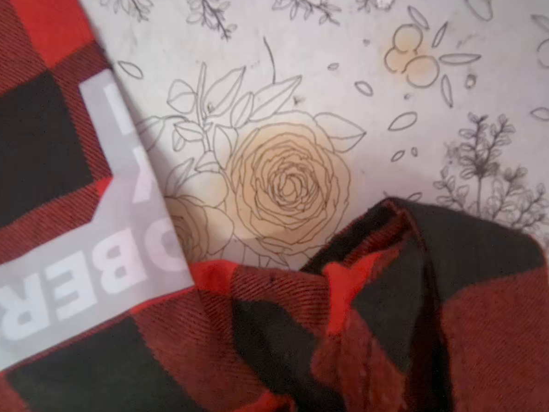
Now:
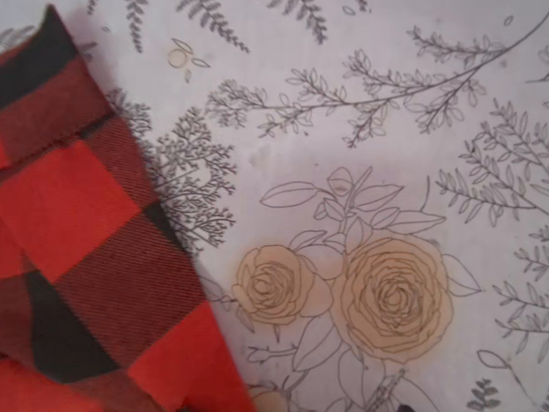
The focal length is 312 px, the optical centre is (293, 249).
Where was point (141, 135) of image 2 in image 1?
out of view
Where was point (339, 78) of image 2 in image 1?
out of view
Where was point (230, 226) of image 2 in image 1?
out of view
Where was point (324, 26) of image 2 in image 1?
out of view
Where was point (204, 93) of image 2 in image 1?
out of view
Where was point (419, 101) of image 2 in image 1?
out of view
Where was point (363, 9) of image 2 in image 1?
out of view
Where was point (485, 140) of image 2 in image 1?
out of view
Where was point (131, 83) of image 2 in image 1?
out of view
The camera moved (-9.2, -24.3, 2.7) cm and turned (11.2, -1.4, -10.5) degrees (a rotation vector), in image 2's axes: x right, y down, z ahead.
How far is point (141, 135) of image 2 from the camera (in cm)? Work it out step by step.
In image 1: out of view, so can't triangulate
Depth ≈ 12.0 cm
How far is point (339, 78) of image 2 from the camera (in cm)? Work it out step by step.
In image 1: out of view, so can't triangulate
Depth ≈ 11.7 cm
